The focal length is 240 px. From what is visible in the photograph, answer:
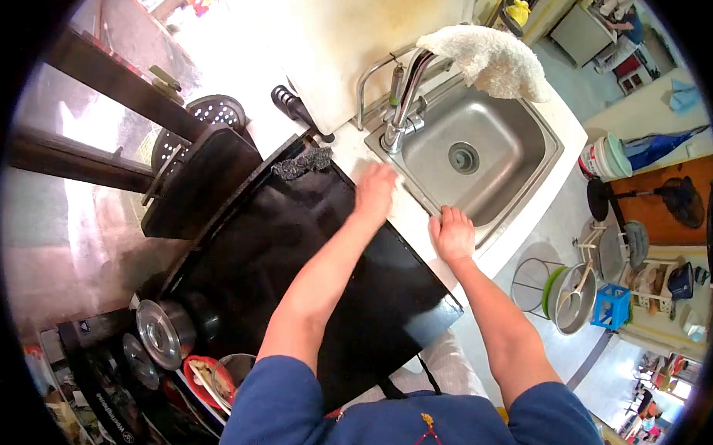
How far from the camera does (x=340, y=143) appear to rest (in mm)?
522

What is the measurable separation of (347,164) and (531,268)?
146.4 cm

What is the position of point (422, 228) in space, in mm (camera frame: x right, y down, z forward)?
(143, 13, 502)

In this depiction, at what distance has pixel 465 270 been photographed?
0.418 metres

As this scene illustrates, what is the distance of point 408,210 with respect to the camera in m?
0.505

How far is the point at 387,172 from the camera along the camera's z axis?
45.0 cm

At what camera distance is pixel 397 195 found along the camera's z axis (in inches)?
20.08

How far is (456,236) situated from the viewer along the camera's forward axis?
460 mm

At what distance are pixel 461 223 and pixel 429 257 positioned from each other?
0.102 metres

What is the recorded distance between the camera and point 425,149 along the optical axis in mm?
668

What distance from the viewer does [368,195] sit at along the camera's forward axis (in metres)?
0.445

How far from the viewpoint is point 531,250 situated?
4.026ft

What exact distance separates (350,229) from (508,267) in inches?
48.06

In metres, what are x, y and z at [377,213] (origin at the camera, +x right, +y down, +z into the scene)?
(0.039, -0.017, 0.441)

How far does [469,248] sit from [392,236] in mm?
172

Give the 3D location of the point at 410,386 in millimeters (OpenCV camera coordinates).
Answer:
(122, 376, 438)
